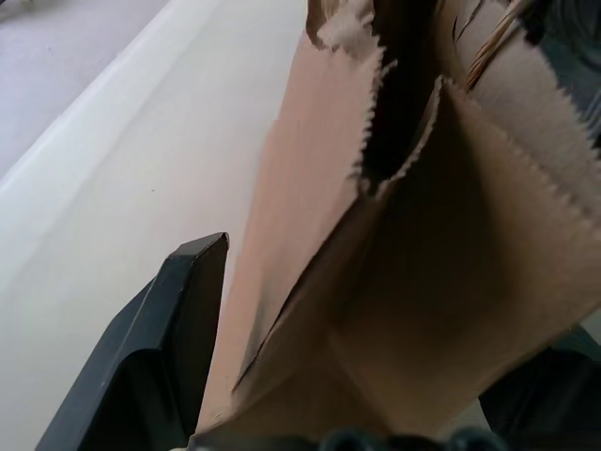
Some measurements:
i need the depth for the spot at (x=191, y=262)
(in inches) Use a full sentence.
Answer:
The depth of the spot at (x=191, y=262) is 3.0 in.
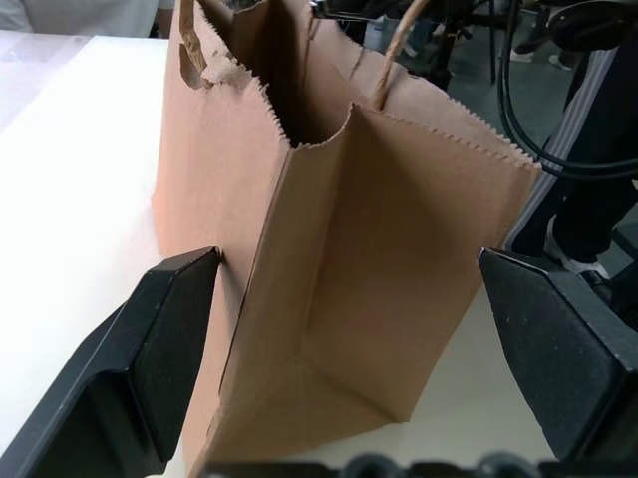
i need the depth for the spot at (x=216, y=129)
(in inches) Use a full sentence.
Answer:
The depth of the spot at (x=216, y=129) is 4.4 in.
